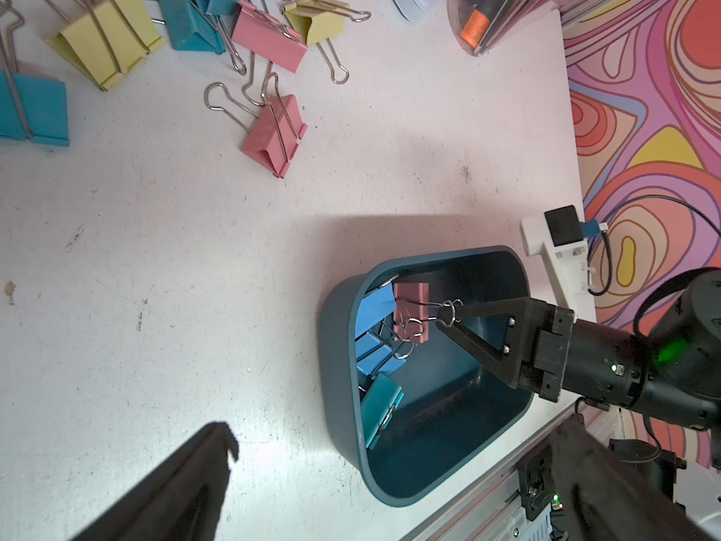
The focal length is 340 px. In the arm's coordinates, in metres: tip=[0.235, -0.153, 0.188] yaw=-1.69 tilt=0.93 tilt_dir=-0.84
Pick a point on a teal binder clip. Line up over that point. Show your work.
Teal binder clip: pixel (23, 115)
Spot straight below the gripper: (212, 370)
Offset right in the image ≈ -0.102 m
Offset up in the image ≈ 0.126 m
Image right, in the arm's axes = (cos(yaw), sin(yaw)) = (cos(-1.69), sin(-1.69)) = (-0.119, -0.993)
Image up, in the arm's axes = (-sin(yaw), cos(yaw)) = (0.993, -0.119)
Move = offset right · image right + offset up · image up = -0.102 · (-0.119, -0.993) + 0.126 · (0.993, -0.119) = (0.137, 0.086) m
Goal = tip + move = (0.235, -0.153) + (0.137, 0.086) = (0.372, -0.067) m
Length of the move = √(0.137² + 0.086²) = 0.162 m
Lined up before moving (within 0.02 m)? 0.162 ≥ 0.02, so no
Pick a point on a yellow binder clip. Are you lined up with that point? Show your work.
Yellow binder clip: pixel (105, 42)
Spot straight below the gripper: (212, 370)
Offset right in the image ≈ -0.075 m
Offset up in the image ≈ 0.176 m
Image right, in the arm's axes = (cos(yaw), sin(yaw)) = (cos(-1.69), sin(-1.69)) = (-0.119, -0.993)
Image up, in the arm's axes = (-sin(yaw), cos(yaw)) = (0.993, -0.119)
Move = offset right · image right + offset up · image up = -0.075 · (-0.119, -0.993) + 0.176 · (0.993, -0.119) = (0.184, 0.054) m
Goal = tip + move = (0.235, -0.153) + (0.184, 0.054) = (0.419, -0.099) m
Length of the move = √(0.184² + 0.054²) = 0.192 m
Lined up (within 0.02 m)? 0.192 ≥ 0.02, so no
